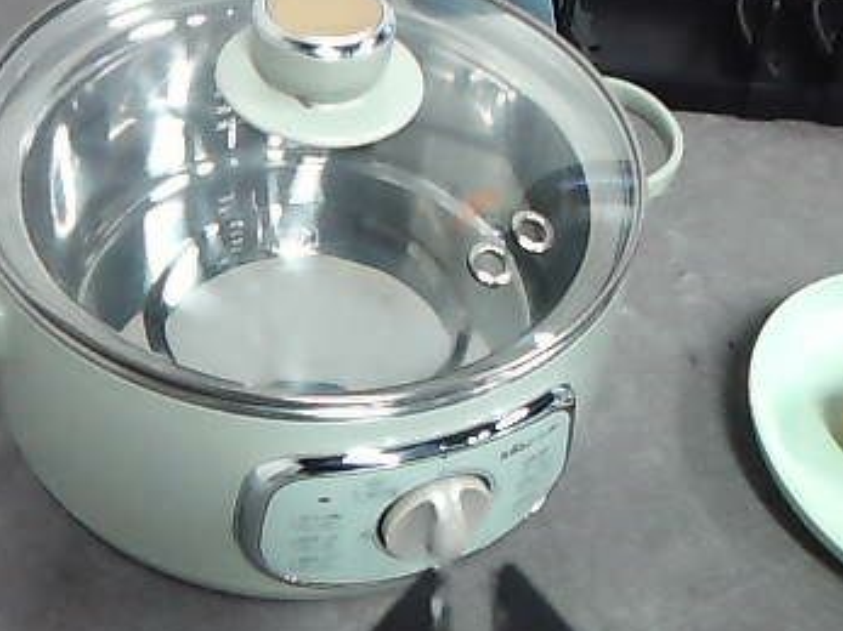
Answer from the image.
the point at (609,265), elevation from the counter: 13.3 centimetres.
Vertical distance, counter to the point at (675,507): 0.0 centimetres.
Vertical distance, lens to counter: 40.8 centimetres.
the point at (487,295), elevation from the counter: 4.2 centimetres.
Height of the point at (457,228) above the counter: 4.6 centimetres.
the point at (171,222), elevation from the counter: 6.0 centimetres.
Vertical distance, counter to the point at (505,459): 10.4 centimetres.
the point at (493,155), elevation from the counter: 8.5 centimetres.
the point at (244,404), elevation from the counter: 13.8 centimetres.
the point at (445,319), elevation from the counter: 2.5 centimetres.
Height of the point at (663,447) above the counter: 0.0 centimetres.
